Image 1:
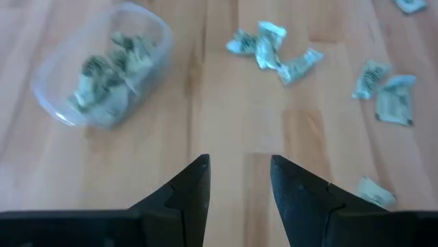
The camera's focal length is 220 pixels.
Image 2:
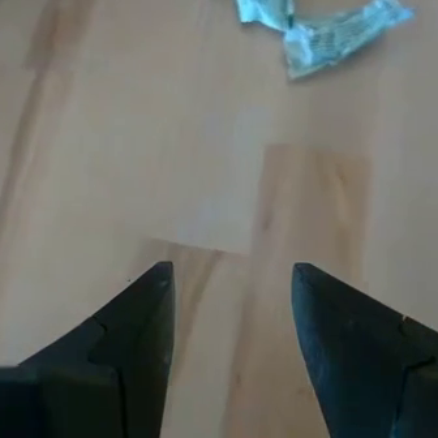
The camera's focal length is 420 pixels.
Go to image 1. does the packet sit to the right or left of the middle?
right

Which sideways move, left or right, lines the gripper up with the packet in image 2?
right

